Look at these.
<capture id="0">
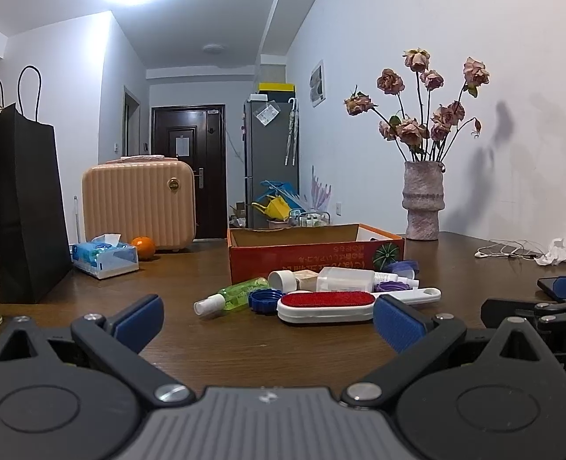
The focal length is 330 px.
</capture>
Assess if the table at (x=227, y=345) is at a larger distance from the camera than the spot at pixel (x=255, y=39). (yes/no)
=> no
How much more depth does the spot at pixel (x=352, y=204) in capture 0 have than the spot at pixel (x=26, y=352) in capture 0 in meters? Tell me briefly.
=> Just about 2.011 metres.
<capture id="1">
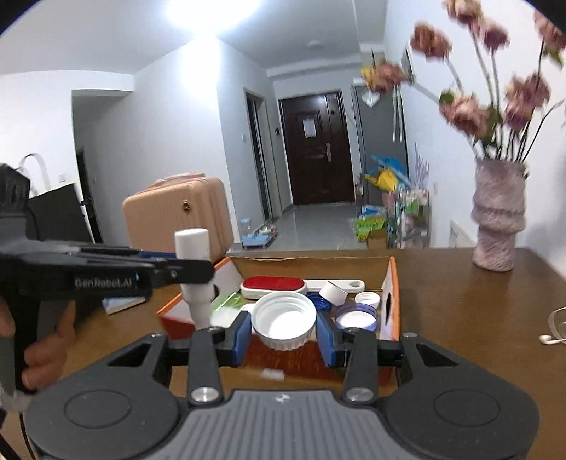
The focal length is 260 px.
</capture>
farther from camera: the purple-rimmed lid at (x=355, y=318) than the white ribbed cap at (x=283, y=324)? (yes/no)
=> yes
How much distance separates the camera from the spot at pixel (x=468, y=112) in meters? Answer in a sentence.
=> I'd estimate 0.264 metres.
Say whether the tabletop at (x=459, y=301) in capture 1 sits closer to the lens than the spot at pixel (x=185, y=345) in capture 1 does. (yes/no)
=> no
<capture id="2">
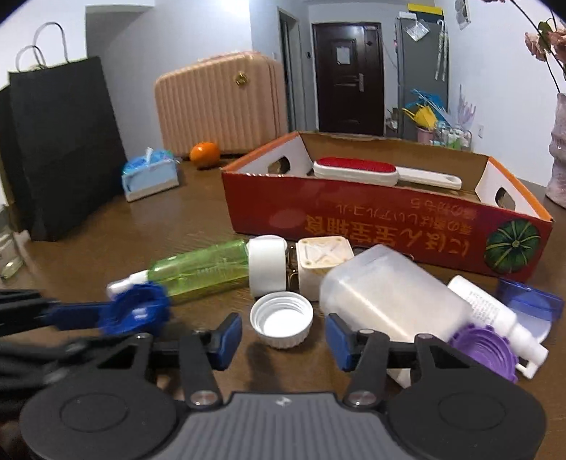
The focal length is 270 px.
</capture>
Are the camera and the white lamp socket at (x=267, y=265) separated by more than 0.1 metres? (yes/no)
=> yes
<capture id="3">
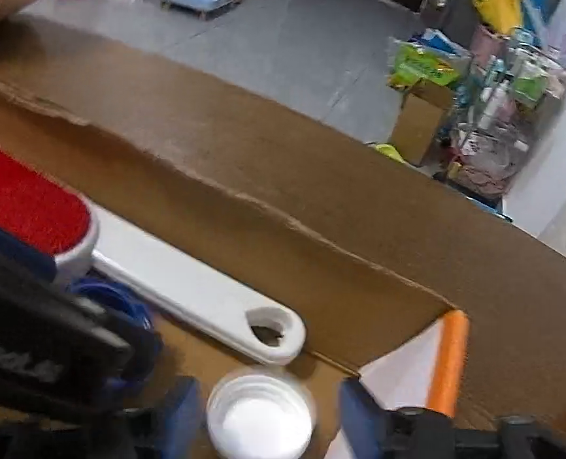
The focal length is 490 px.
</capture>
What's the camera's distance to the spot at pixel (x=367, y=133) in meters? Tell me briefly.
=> Around 2.058 metres.
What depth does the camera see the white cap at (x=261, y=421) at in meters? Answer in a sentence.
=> Its depth is about 0.180 metres.
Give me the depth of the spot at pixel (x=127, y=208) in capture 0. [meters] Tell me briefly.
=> Depth: 0.772 metres.
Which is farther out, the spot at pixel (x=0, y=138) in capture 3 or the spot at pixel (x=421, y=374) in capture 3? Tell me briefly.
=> the spot at pixel (x=0, y=138) in capture 3
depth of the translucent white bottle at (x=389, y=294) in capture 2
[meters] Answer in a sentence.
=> Its depth is about 0.145 metres.
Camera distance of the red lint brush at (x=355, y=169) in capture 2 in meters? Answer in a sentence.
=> I'd say 0.376 metres.
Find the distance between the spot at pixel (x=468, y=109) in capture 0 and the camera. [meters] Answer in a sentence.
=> The spot at pixel (x=468, y=109) in capture 0 sits about 0.931 metres away.
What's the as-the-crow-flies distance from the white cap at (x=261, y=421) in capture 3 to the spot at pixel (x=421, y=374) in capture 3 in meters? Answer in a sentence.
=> My estimate is 0.064 metres.
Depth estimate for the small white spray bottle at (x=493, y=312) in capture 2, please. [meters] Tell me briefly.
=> Estimated at 0.132 metres.
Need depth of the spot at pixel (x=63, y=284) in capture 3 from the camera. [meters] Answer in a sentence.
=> I'd say 0.199 metres.
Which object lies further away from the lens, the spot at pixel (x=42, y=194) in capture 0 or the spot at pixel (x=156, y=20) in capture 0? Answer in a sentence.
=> The farther one is the spot at pixel (x=156, y=20) in capture 0.
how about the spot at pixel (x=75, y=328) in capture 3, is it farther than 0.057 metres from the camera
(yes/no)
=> yes
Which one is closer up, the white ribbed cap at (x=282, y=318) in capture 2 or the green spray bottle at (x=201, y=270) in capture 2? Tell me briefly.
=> Looks like the white ribbed cap.
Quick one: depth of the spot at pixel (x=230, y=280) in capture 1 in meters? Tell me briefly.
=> Looks like 0.522 metres.
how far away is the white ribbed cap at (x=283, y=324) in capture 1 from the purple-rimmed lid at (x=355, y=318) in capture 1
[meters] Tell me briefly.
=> roughly 0.277 metres
